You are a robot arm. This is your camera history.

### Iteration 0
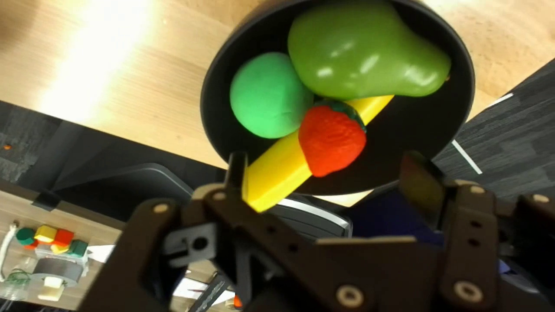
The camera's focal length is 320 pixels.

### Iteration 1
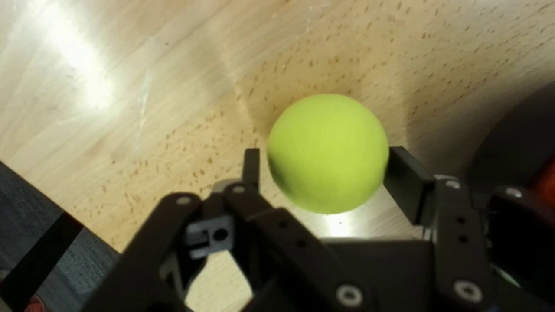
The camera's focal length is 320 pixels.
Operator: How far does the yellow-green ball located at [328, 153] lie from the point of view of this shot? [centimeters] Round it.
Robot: 14cm
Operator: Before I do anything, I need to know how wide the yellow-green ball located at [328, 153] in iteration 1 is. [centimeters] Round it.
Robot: 6cm
